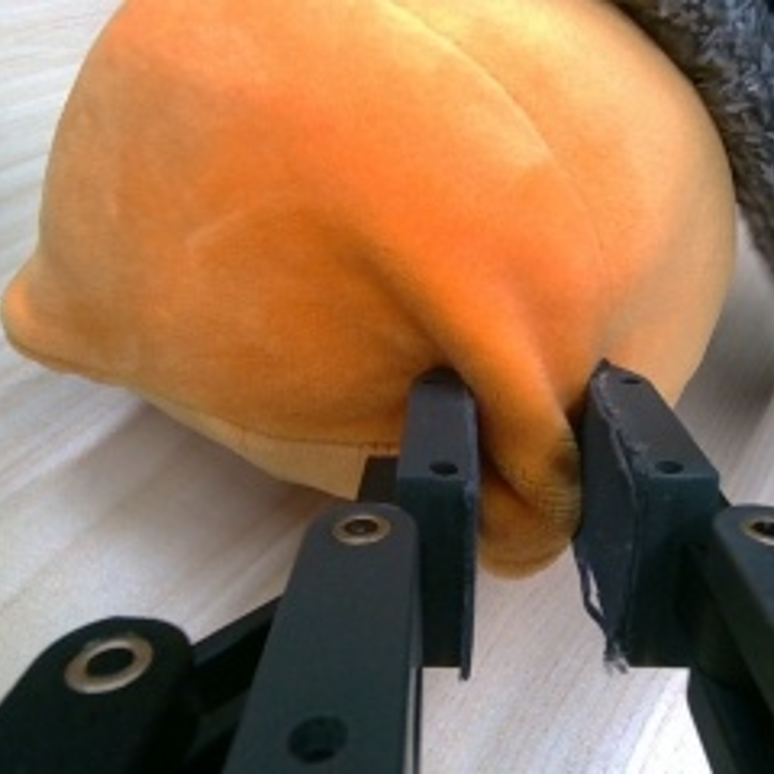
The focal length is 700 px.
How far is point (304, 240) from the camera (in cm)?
8.7
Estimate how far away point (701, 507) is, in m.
0.073
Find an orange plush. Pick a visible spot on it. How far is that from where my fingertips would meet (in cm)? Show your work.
Where the fingertips would meet: pixel (524, 433), depth ≈ 11.4 cm
Orange plush: pixel (382, 188), depth ≈ 8.2 cm
Ahead = object depth − fingertip depth = 8.2 − 11.4 = -3.2 cm
Right of the fingertips ≈ -1.9 cm
Down from the fingertips ≈ -3.1 cm
Distance = √(ahead² + right² + down²) = √((-3.2)² + (-1.9)² + (-3.1)²) = 4.8 cm
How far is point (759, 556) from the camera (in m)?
0.064
